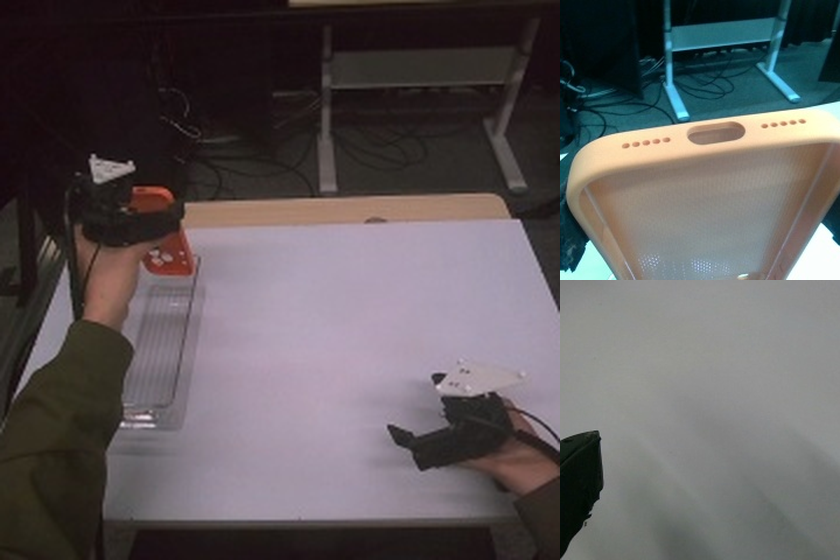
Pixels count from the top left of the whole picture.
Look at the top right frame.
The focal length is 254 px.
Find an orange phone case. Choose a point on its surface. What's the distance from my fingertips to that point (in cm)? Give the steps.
Where the fingertips would meet: pixel (704, 157), depth ≈ 11.4 cm
Orange phone case: pixel (715, 192), depth ≈ 7.7 cm
Forward = object depth - fingertip depth = 7.7 - 11.4 = -3.7 cm
Right of the fingertips ≈ 0.0 cm
Down from the fingertips ≈ 0.9 cm
Distance = √(forward² + right² + down²) = √((-3.7)² + 0.0² + 0.9²) = 3.8 cm
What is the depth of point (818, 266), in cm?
25.6
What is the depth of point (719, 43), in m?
1.71
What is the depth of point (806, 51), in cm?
217.7
